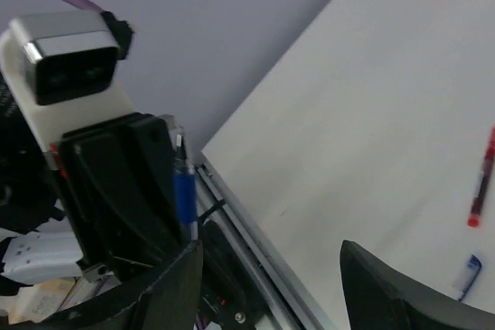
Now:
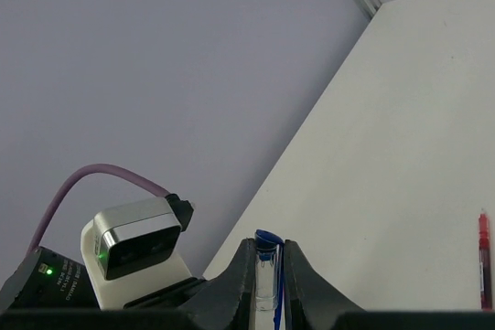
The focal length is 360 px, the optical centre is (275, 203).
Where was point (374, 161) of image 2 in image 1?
[398, 55]
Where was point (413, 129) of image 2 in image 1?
[449, 24]
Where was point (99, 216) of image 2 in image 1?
moved
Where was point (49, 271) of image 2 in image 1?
moved
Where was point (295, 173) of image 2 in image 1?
[312, 58]
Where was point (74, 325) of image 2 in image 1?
on the gripper
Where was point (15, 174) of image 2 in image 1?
[6, 7]
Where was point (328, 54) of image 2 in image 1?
out of view
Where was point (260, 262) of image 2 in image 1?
moved
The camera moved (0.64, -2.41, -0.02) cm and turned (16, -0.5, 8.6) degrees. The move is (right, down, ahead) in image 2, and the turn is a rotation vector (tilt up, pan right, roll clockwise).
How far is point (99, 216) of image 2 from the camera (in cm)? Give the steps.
Match in image 1: it moved, so can't triangulate
Estimated depth ≈ 18.7 cm
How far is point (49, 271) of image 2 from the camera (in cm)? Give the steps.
Match in image 1: it moved, so can't triangulate
Estimated depth ≈ 23.8 cm
